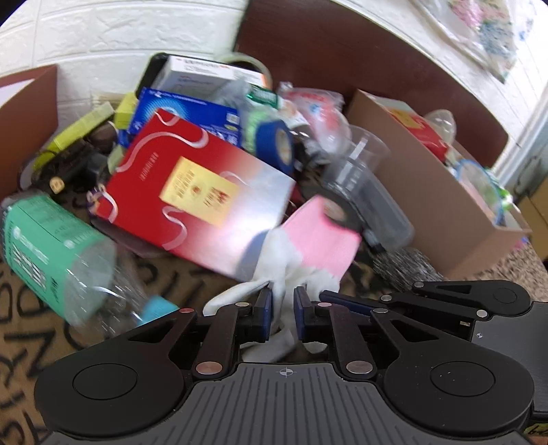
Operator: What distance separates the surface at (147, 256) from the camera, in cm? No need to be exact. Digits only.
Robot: 18
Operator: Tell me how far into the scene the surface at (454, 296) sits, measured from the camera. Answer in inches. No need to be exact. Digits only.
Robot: 5
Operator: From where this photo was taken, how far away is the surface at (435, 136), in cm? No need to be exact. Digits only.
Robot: 32
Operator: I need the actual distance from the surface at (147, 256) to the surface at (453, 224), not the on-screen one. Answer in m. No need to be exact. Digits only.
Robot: 0.29
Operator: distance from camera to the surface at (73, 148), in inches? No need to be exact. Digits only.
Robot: 7
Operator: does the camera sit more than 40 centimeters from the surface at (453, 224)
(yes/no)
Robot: No
